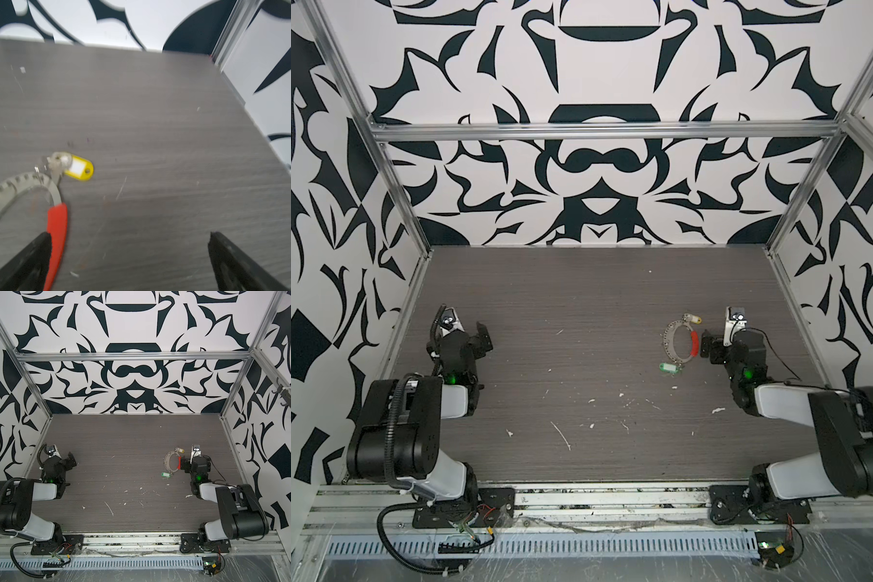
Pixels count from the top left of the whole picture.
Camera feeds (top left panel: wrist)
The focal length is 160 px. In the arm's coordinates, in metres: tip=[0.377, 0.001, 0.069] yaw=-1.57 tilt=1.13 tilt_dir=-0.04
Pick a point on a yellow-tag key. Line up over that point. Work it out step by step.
Yellow-tag key: at (78, 167)
Where the gripper would land: (123, 255)
Error right in the picture ≈ -0.055 m
Error up in the picture ≈ 0.080 m
Picture right, in the arm's axes = (cos(yaw), sin(yaw)) = (cos(-1.57), sin(-1.57)) = (0.001, -1.000)
Picture up, in the arm's axes = (-sin(yaw), cos(yaw)) = (1.000, 0.001)
Move = error right × picture right + error up × picture up = -0.055 × (0.001, -1.000) + 0.080 × (1.000, 0.001) = (0.080, 0.055) m
Goal = tip + move = (0.377, 0.001) + (0.080, 0.055) = (0.457, 0.056) m
Length of the move = √(0.080² + 0.055²) = 0.097 m
Lined up already (within 0.02 m)? 0.097 ≥ 0.02, so no
